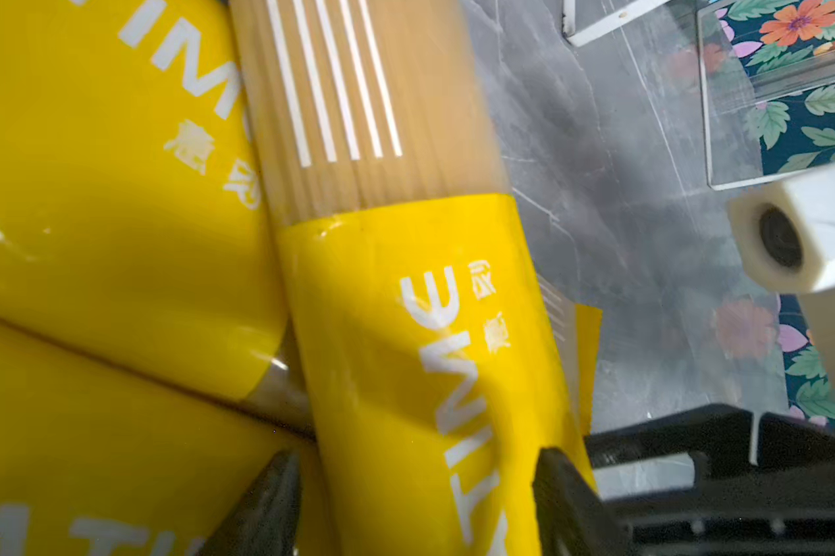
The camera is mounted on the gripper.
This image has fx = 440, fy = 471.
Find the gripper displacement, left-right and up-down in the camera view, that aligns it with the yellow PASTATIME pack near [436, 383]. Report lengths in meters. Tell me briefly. About 0.004 metres right and 0.019 metres up.
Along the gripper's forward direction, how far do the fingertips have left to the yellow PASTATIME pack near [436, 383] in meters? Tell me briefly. It's 0.006 metres.
